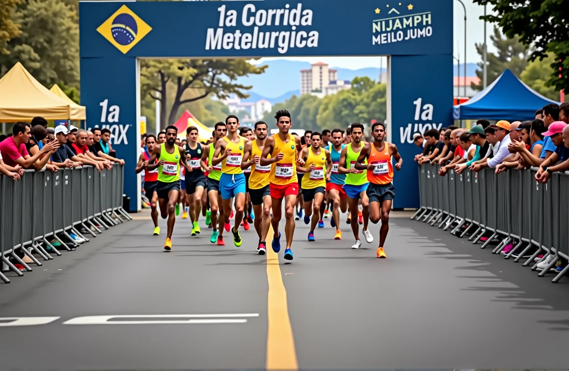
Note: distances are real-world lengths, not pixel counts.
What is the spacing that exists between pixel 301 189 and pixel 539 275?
8.54 meters

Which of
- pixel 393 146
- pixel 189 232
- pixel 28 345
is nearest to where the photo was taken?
pixel 28 345

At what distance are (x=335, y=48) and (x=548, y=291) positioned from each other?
51.7 ft

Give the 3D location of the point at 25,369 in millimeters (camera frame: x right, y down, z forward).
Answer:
(-1791, 1276, 6672)

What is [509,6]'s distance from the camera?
28781 millimetres

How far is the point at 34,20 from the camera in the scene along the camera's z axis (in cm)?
5597

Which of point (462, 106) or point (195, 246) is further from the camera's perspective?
point (462, 106)

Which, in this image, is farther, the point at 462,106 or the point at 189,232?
the point at 462,106

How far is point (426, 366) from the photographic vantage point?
6645 mm

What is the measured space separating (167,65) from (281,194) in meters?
52.4

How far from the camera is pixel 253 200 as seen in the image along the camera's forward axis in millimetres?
14906

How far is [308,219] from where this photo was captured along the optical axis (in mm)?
20031

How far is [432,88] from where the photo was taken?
2600cm

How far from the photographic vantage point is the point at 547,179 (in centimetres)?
1177

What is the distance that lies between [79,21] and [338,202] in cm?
1143

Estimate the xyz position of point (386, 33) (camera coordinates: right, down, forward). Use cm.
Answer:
(271, -403, 2550)

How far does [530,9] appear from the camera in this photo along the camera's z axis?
92.1 feet

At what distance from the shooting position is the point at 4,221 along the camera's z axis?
12.3 m

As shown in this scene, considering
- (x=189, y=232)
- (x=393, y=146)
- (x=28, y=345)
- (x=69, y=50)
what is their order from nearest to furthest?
(x=28, y=345)
(x=393, y=146)
(x=189, y=232)
(x=69, y=50)

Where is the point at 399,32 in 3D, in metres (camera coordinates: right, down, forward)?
(3.05, -4.06, 25.59)

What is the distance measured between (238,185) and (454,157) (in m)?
5.80

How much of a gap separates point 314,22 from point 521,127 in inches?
467

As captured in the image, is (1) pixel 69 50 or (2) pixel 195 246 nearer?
(2) pixel 195 246
